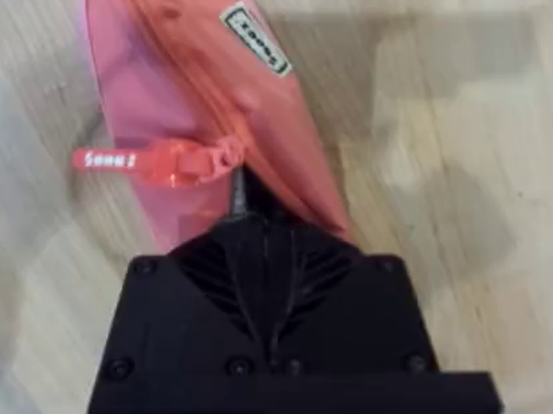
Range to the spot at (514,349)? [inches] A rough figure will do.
about 12 in
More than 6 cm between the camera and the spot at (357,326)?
yep
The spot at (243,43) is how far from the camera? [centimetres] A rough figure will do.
about 20 cm
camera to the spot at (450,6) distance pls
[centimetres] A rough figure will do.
about 24 cm
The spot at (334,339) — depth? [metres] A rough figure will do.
about 0.14 m
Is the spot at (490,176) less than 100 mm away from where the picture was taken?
nope
